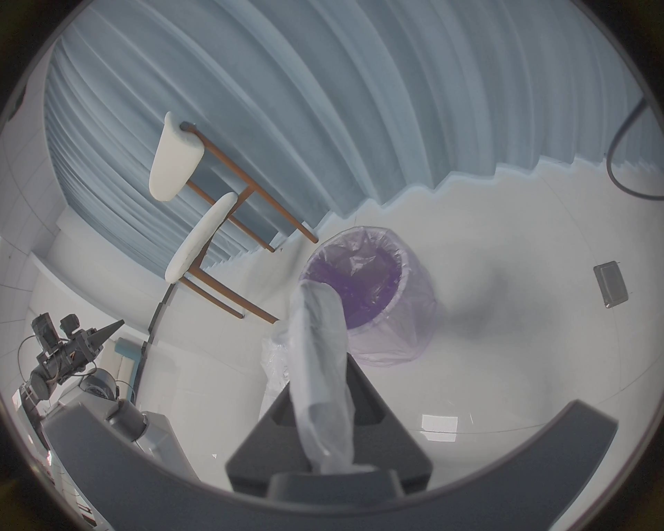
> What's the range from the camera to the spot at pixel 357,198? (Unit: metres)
About 0.780 m from the camera.
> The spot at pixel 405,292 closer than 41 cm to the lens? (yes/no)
Yes.
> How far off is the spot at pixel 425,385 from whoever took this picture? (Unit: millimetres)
That's 330 mm.
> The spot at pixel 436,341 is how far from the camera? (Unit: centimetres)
I'd estimate 37.1 cm.
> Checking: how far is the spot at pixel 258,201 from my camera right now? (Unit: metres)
Roughly 0.814 m.
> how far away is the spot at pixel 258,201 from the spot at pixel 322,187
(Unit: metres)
That's roughly 0.348 m.
